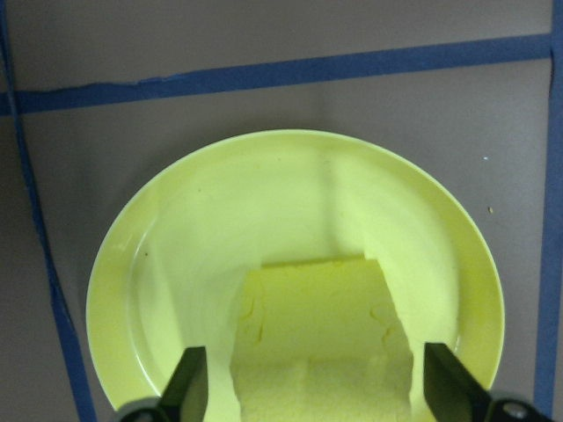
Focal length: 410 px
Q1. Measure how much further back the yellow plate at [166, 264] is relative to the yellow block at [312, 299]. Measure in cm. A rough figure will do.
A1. 3

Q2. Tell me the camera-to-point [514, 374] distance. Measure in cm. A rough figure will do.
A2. 21

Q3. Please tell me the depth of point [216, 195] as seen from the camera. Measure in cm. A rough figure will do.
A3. 19

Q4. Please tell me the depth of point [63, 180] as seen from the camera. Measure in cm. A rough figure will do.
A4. 19

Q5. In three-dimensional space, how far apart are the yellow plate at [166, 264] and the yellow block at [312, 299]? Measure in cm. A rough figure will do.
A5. 7

